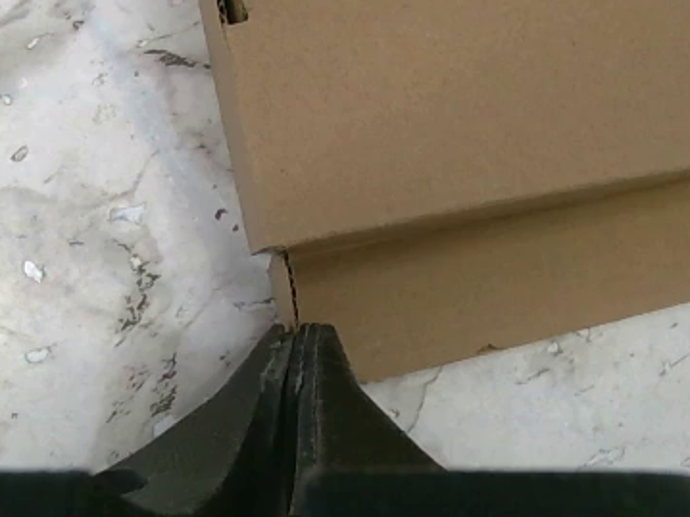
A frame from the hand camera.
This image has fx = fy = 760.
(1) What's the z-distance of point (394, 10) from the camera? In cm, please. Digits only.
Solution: 13.7
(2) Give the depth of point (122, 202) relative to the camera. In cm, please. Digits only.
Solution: 15.6
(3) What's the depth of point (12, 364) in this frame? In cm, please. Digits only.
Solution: 15.0
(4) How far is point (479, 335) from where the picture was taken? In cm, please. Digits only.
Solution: 16.6
